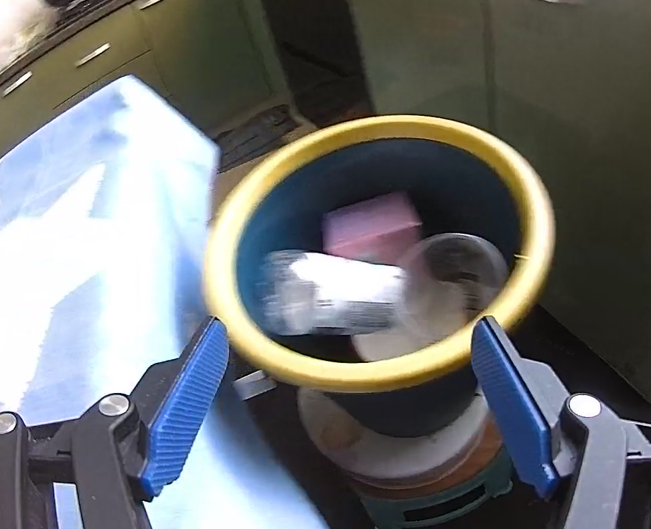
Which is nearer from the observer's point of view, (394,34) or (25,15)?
(394,34)

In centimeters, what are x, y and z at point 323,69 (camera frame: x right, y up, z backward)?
(-1.1, 55.5, -108.7)

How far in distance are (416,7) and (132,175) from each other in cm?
53.5

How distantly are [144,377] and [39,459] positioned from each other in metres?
0.035

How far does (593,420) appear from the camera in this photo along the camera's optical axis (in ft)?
0.216

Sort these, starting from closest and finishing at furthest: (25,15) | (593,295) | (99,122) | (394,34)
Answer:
(99,122), (593,295), (394,34), (25,15)

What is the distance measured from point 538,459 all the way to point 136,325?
0.704 feet

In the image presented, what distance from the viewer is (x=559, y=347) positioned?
0.739 meters

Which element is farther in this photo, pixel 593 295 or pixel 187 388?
pixel 593 295

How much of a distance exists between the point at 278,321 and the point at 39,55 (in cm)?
155.8

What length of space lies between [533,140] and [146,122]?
52.3cm

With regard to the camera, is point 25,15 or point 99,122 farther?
point 25,15

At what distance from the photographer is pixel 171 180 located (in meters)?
0.393

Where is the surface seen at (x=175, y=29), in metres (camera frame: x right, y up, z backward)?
(-0.592, 0.882, -1.316)

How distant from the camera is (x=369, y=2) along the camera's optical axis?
67.6cm

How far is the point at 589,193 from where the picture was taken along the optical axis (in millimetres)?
484

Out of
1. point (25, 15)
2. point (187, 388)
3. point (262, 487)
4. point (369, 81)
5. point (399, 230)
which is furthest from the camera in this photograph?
point (25, 15)

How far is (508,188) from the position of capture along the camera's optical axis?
25.8 centimetres

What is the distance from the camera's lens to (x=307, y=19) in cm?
96.7

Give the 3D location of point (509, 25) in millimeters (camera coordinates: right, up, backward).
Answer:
(241, 309, -434)

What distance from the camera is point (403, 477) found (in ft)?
1.242

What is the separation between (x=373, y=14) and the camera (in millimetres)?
694

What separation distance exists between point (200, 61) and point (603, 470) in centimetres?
171.3
